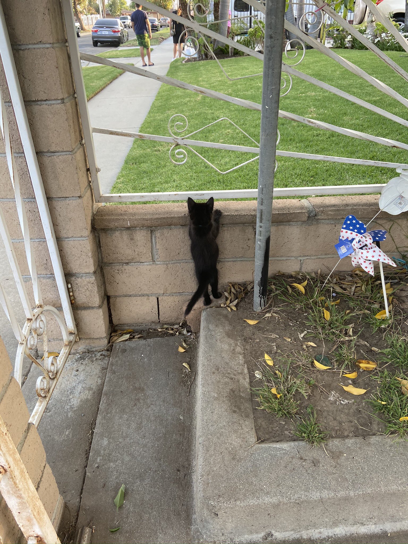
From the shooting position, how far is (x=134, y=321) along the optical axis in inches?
118

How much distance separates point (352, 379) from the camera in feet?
6.91

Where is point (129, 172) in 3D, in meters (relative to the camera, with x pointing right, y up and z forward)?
(-0.77, 1.02, 3.89)

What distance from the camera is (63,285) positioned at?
2475mm

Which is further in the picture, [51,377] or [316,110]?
[316,110]

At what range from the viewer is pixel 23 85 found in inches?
76.5

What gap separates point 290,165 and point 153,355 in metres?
2.30

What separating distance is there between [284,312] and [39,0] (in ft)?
7.10

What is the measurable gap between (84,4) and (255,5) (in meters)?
61.2

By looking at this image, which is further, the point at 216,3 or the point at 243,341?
the point at 216,3

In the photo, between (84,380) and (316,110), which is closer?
(84,380)

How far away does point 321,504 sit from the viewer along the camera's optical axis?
5.24 ft

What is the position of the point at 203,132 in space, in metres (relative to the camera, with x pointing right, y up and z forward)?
(0.00, 1.74, 4.72)

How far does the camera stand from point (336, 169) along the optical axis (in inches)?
144

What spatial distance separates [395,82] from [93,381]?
6636 millimetres

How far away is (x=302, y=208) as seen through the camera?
2594mm

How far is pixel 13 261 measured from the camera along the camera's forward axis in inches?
81.4

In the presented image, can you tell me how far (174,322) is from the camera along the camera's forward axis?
302 centimetres

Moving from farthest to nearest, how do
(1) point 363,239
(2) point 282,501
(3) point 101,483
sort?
(1) point 363,239, (3) point 101,483, (2) point 282,501

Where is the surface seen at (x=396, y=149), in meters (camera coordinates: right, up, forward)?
(2.00, 1.27, 3.93)

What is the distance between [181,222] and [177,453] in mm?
1412

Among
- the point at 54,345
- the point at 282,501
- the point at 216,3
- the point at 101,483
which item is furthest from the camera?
the point at 216,3

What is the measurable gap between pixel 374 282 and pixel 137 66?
11720 mm
